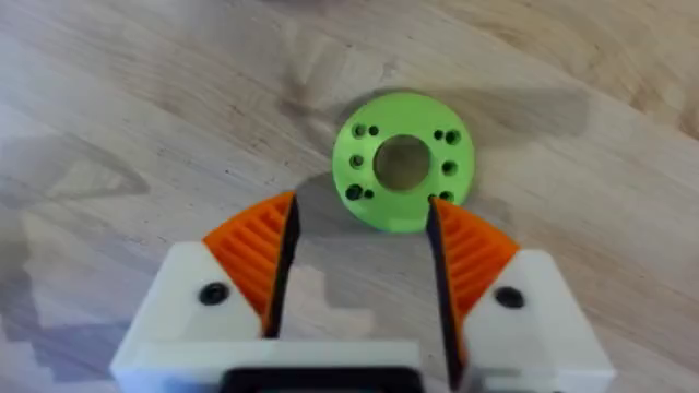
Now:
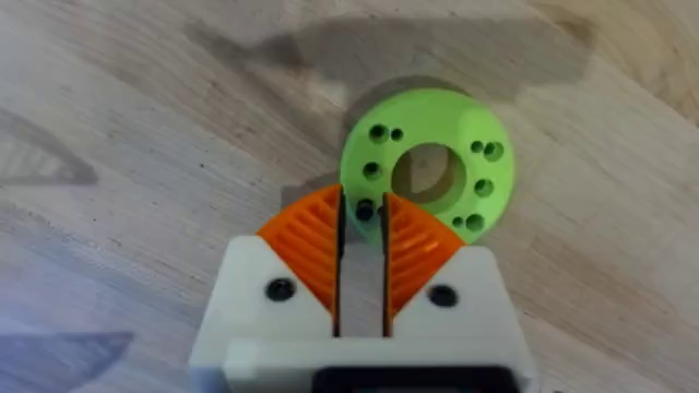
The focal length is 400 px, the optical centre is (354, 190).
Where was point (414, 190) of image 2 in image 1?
[393, 174]
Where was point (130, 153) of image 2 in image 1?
[172, 166]
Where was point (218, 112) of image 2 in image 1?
[238, 129]
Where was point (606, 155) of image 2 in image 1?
[556, 137]
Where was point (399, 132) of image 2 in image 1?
[375, 129]
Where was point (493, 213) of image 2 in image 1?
[460, 190]
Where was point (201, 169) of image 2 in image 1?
[226, 174]
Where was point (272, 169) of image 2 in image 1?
[281, 170]
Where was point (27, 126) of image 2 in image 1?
[99, 151]
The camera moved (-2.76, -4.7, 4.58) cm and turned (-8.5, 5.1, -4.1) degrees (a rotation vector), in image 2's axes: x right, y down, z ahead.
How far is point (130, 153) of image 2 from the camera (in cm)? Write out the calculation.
Match in image 1: (172, 166)
Lens distortion: small
Without the rotation = (172, 166) rotated by (8.5, -5.1, 4.1) degrees = (127, 88)
Disparity in y = 88 − 153 = -65 px
Pixels from centre = 88 − 190 = -102 px
Depth = (focal length × move down − pixels from centre × move ahead) / disparity = (400 × (-4.7) − (-102) × 4.58) / (-65) = (-1880 − (-467.16)) / (-65) = -1412.84 / (-65) = 21.7 cm
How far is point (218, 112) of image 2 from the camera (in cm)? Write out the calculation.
Match in image 1: (238, 129)
Lens distortion: small
Without the rotation = (238, 129) rotated by (8.5, -5.1, 4.1) degrees = (200, 53)
Disparity in y = 53 − 112 = -59 px
Pixels from centre = 53 − 190 = -137 px
Depth = (focal length × move down − pixels from centre × move ahead) / disparity = (400 × (-4.7) − (-137) × 4.58) / (-59) = (-1880 − (-627.46)) / (-59) = -1252.54 / (-59) = 21.2 cm
